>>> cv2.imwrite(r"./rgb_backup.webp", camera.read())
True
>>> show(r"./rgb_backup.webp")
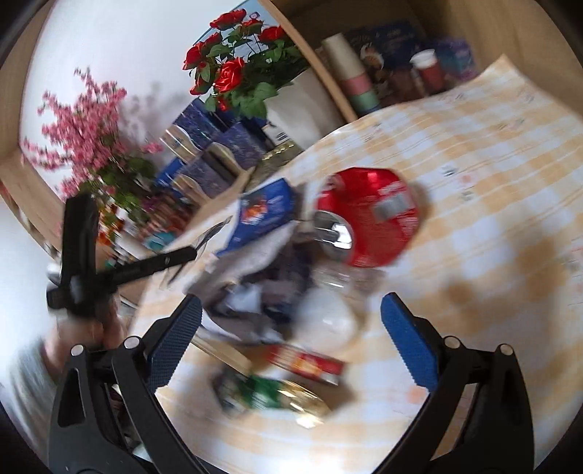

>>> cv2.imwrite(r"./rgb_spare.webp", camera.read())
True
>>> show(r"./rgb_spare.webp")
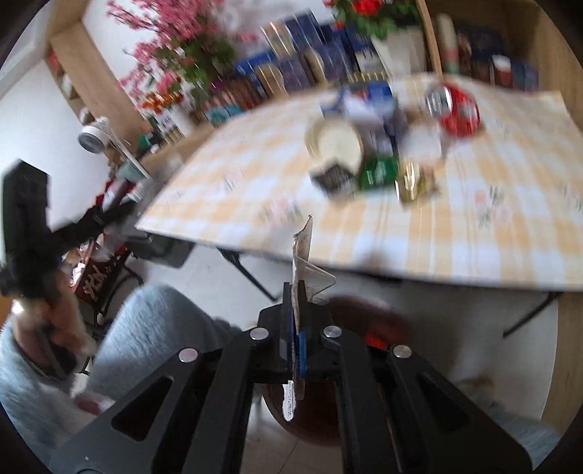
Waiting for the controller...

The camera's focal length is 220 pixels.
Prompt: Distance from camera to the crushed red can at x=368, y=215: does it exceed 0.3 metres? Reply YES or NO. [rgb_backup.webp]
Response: NO

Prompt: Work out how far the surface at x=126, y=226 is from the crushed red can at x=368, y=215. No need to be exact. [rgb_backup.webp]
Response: about 1.38 metres

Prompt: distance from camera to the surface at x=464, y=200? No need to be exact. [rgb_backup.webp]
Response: about 0.19 metres

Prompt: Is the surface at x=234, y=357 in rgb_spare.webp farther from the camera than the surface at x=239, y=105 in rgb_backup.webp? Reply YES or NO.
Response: NO

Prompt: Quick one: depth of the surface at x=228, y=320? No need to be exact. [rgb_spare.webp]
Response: about 0.82 metres

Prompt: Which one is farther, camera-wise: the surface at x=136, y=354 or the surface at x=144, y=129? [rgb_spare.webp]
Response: the surface at x=144, y=129

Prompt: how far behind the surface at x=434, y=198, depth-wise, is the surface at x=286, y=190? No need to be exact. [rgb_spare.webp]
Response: about 0.11 metres

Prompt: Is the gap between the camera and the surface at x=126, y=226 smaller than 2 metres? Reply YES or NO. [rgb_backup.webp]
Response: YES

